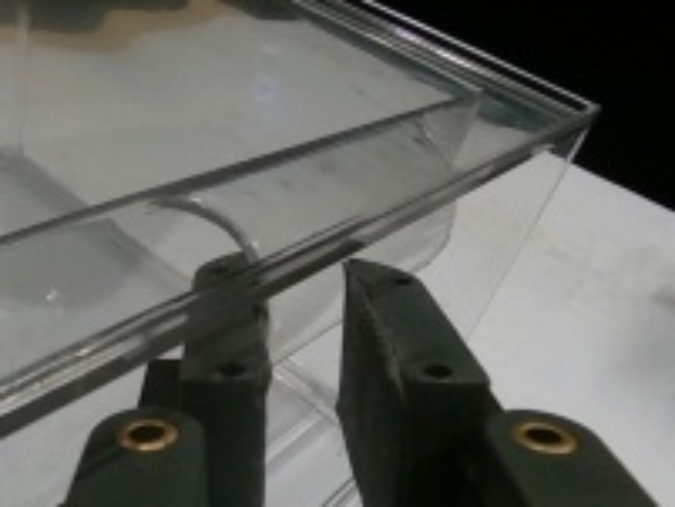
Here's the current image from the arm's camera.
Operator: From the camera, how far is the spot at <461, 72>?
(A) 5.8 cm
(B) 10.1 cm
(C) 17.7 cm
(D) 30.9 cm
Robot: (C) 17.7 cm
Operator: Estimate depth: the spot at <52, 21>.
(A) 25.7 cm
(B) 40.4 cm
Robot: (A) 25.7 cm
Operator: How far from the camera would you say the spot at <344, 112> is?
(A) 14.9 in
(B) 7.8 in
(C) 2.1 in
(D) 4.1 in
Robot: (B) 7.8 in
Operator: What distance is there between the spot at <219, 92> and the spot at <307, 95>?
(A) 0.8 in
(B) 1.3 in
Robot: (B) 1.3 in
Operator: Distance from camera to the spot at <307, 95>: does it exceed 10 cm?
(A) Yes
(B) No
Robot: (A) Yes
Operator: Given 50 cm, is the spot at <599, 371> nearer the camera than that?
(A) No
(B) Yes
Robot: (B) Yes
